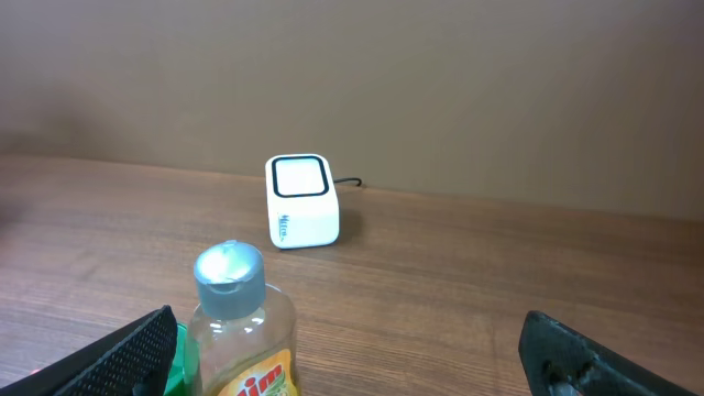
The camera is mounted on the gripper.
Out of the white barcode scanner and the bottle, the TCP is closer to the bottle.
